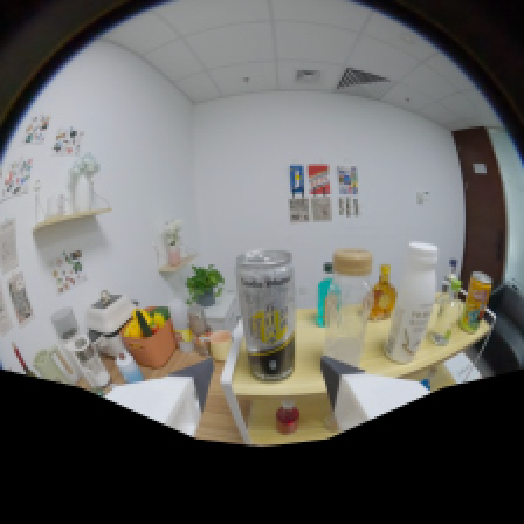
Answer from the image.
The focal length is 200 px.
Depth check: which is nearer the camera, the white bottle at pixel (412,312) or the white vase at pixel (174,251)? The white bottle
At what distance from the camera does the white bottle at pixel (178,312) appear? 67.2cm
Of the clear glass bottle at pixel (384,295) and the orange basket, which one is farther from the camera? The orange basket
